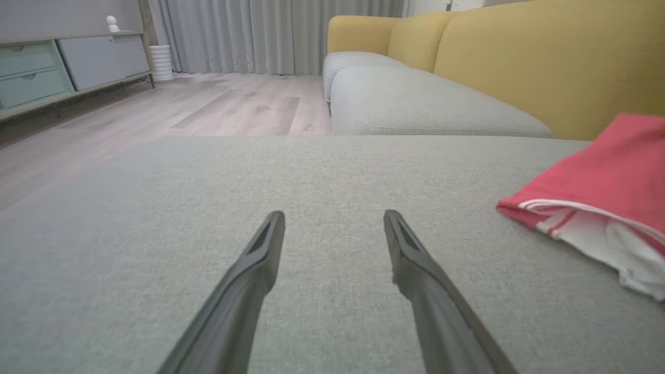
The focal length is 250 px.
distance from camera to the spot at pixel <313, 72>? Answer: About 353.6 centimeters.
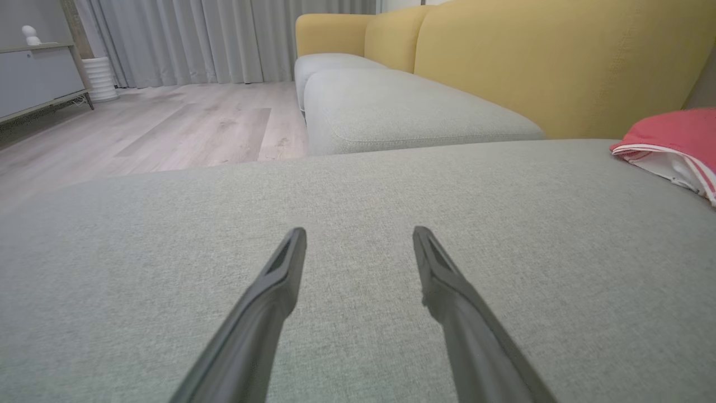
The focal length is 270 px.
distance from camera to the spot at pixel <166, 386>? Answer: About 13.2 centimeters.
